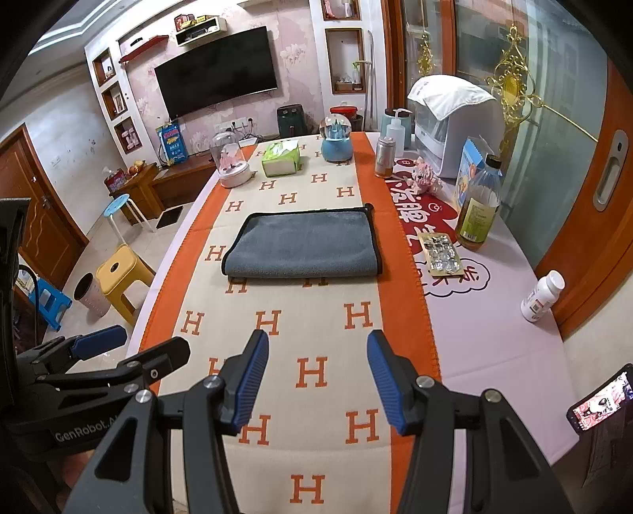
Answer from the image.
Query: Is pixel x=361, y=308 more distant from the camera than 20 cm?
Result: yes
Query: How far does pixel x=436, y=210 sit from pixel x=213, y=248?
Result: approximately 54 cm
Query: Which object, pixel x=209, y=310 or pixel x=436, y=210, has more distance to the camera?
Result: pixel x=436, y=210
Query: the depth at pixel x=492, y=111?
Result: approximately 38 cm
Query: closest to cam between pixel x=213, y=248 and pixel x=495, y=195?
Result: pixel x=495, y=195
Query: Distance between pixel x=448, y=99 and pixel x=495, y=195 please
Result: approximately 29 cm
